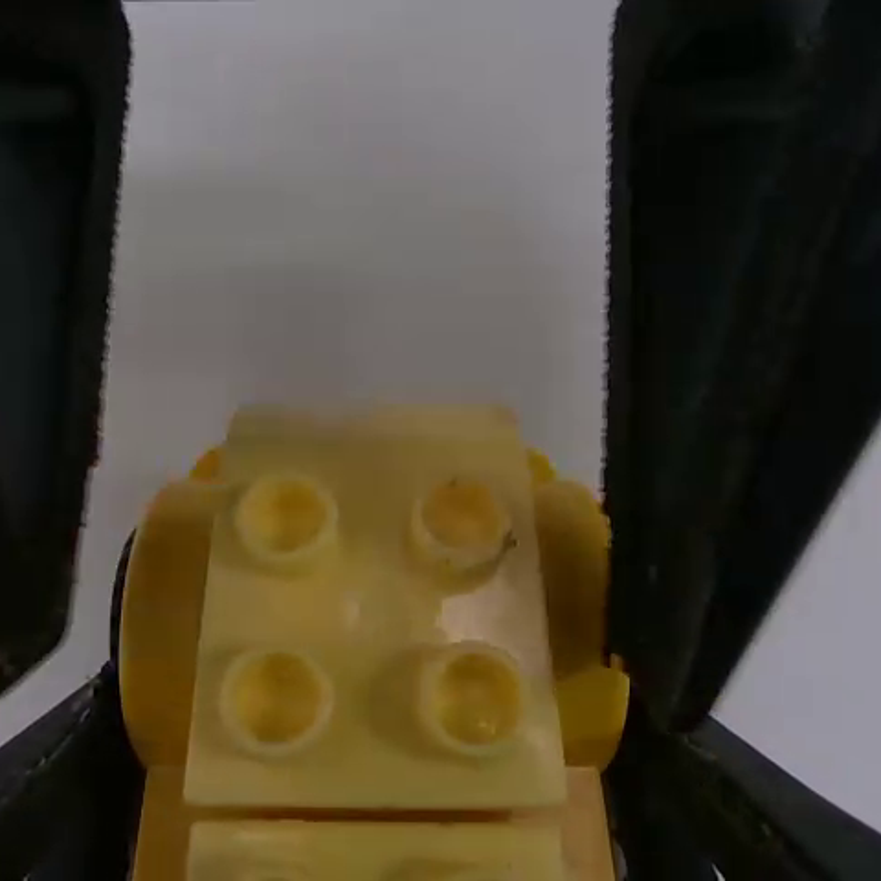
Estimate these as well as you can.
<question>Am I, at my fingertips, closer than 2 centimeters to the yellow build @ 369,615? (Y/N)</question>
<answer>N</answer>
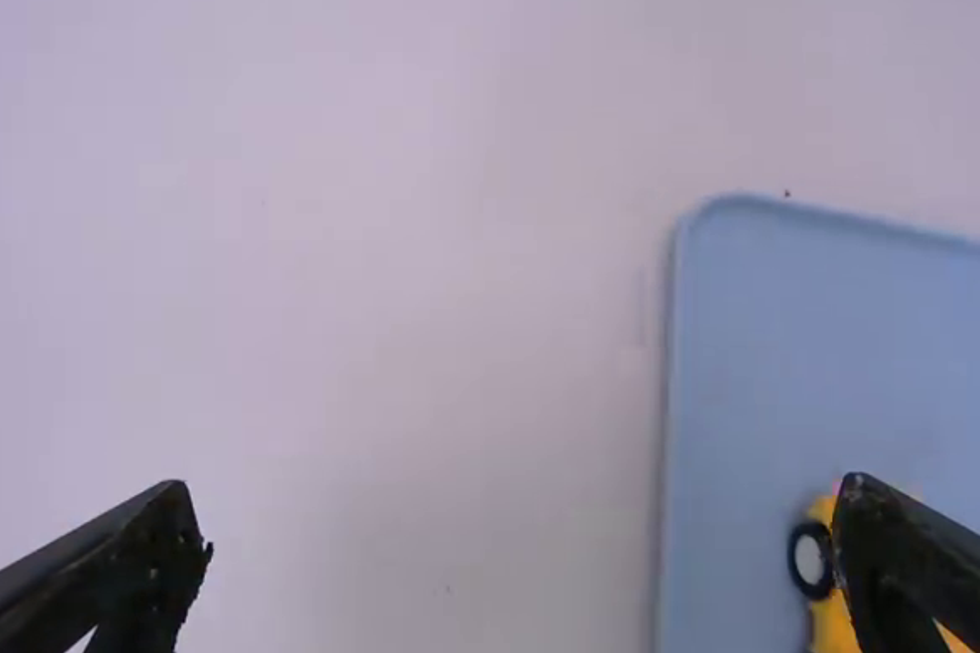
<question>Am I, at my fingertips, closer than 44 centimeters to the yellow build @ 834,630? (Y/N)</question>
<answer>Y</answer>
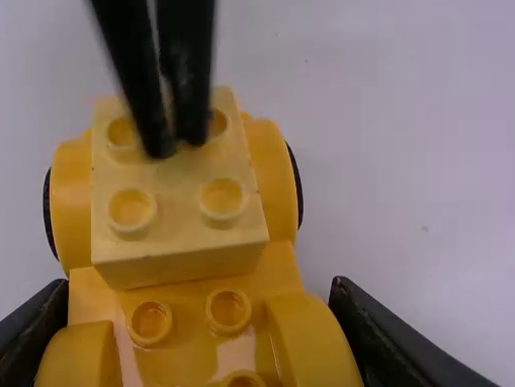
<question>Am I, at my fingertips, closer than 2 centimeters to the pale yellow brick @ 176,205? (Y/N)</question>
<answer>N</answer>
